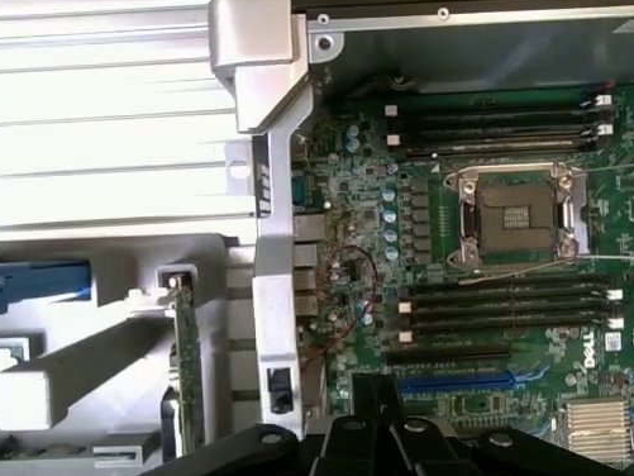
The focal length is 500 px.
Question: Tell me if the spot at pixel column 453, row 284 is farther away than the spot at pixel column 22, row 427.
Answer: Yes

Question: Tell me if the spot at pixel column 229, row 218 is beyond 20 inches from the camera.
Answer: No

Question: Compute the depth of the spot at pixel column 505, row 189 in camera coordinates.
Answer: Close to 13.7 inches.

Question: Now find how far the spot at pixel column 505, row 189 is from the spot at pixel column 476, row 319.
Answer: Somewhere around 3.7 inches.

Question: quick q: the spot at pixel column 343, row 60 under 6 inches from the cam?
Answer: No

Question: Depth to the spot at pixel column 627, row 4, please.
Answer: Around 7.9 inches.

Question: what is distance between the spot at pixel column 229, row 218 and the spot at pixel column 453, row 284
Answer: It's about 6.8 inches.

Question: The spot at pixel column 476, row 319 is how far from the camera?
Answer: Estimated at 13.8 inches.

